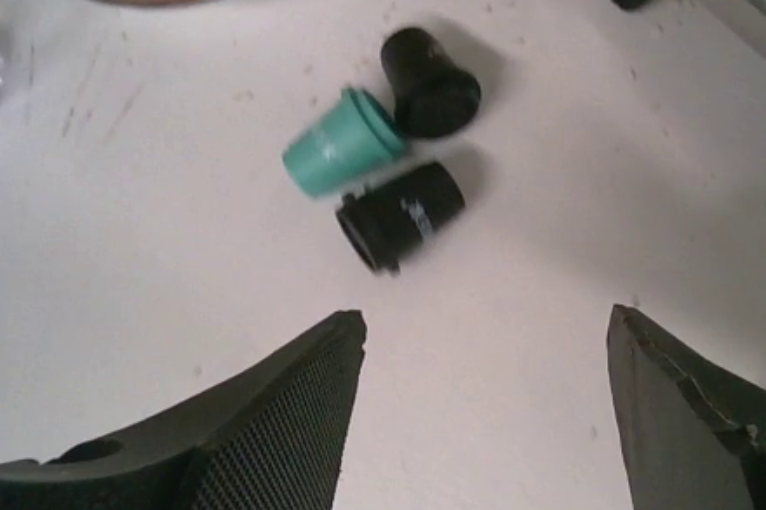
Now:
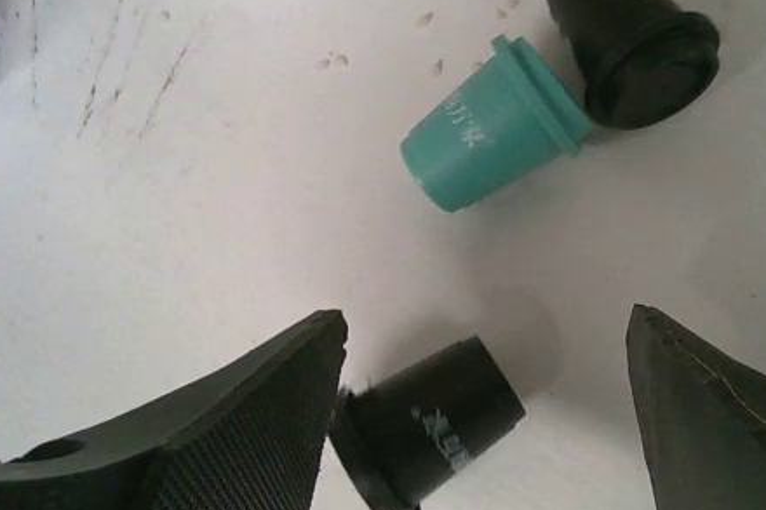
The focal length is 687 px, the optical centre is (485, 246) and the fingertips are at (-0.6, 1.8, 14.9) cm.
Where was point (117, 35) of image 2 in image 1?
[92, 75]
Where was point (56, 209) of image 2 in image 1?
[39, 193]
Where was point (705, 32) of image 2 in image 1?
[469, 81]
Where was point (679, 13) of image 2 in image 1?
[455, 69]
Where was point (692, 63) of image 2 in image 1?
[457, 99]
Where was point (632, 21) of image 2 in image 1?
[420, 73]
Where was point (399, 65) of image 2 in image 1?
[287, 100]
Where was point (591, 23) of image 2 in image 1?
[402, 74]
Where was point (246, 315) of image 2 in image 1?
[183, 268]
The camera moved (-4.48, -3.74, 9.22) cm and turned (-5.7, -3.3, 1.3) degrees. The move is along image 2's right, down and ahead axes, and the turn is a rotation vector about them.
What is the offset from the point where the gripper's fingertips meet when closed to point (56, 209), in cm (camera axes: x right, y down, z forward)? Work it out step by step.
Match in image 1: (39, 193)
Lens distortion: small
Without the rotation = (39, 193) rotated by (5.7, 3.3, -1.3) degrees = (87, 136)
Shift in y = 136 - 209 = -73 px
Pixels from centre = 136 - 246 = -110 px
Depth = (focal length × move down - pixels from centre × move ahead) / shift = (687 × (-3.74) - (-110) × 9.22) / (-73) = (-2569.38 - (-1014.2)) / (-73) = -1555.18 / (-73) = 21.3 cm
Right of the camera = (x - centre x) × depth / focal length = (56 - 485) × 21.3 / 687 = -13.3 cm
Down from the camera = (y - centre y) × depth / focal length = (209 - 246) × 21.3 / 687 = -1.1 cm
Offset = (right, down, depth) - fingertips = (-13.3, -1.1, 21.3) - (-0.6, 1.8, 14.9) = (-12.7, -2.9, 6.4) cm
Between the fingers? no
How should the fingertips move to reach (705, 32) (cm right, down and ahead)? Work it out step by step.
Match in image 1: (469, 81)
Lens distortion: small
Without the rotation = (469, 81) rotated by (5.7, 3.3, -1.3) degrees = (504, 7)
Shift in x = 504 - 705 = -201 px
Pixels from centre = 504 - 485 = 19 px
Depth = (focal length × move right - pixels from centre × move ahead) / shift = (687 × (-4.48) - 19 × 9.22) / (-201) = (-3077.76 - 175.18) / (-201) = -3252.94 / (-201) = 16.2 cm
Right of the camera = (x - centre x) × depth / focal length = (705 - 485) × 16.2 / 687 = 5.2 cm
Down from the camera = (y - centre y) × depth / focal length = (32 - 246) × 16.2 / 687 = -5.0 cm
Offset = (right, down, depth) - fingertips = (5.2, -5.0, 16.2) - (-0.6, 1.8, 14.9) = (5.8, -6.8, 1.3) cm
Between the fingers? no
